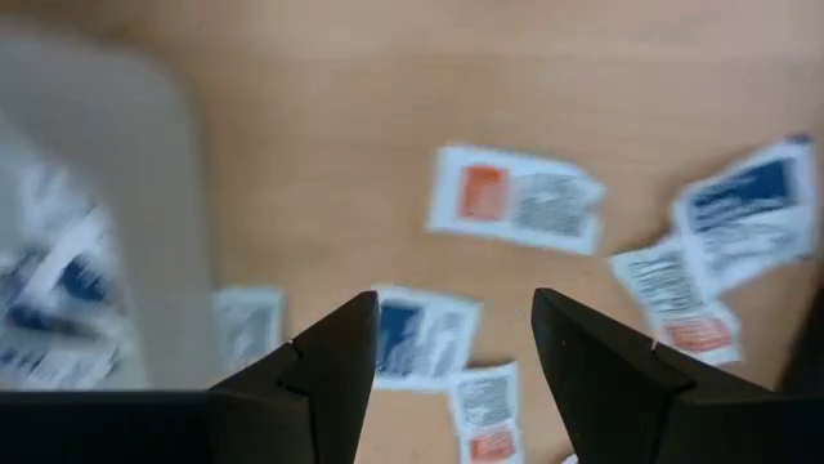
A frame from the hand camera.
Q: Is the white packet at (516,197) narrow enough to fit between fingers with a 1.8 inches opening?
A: yes
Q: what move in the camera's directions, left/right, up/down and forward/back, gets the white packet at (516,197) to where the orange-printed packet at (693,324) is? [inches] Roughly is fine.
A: 3 inches right; 2 inches down; 0 inches forward
